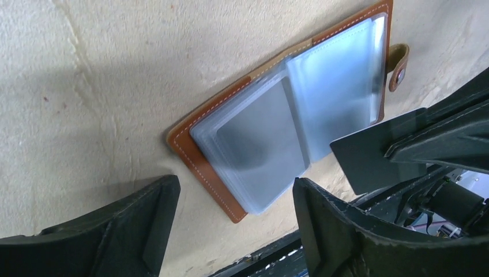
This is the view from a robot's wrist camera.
(1) Distance the end effector must still advance to draw even with the dark rectangle seen at 375,152? Report lengths in metres. Tell me briefly.
Solution: I'd say 0.017 meters.
(2) Relative to my fingertips, how far to the side is the dark rectangle seen at 375,152? Report lengths in metres. Tell me briefly.
Solution: 0.089 meters right, roughly.
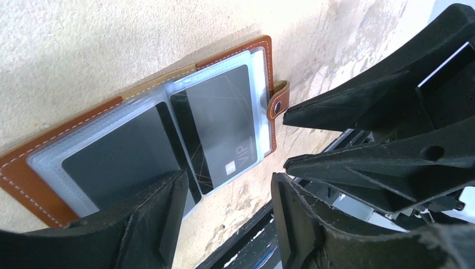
(3) Distance the end effector must still advance to draw even with the VIP card seen at 221,123? Report lengths in metres. Tell me briefly.
Solution: I'd say 0.033 meters.
(4) Relative to my fingertips, how far to the side is the VIP card seen at 221,123? Report lengths in metres. Tell me briefly.
Solution: 0.005 meters left, roughly.
